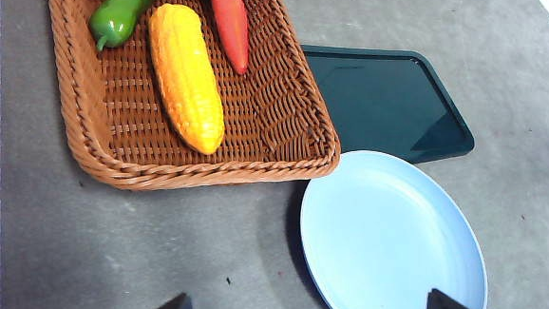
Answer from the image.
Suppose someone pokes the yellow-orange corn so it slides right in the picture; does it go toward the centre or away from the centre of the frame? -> toward the centre
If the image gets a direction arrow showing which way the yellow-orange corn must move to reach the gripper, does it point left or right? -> right
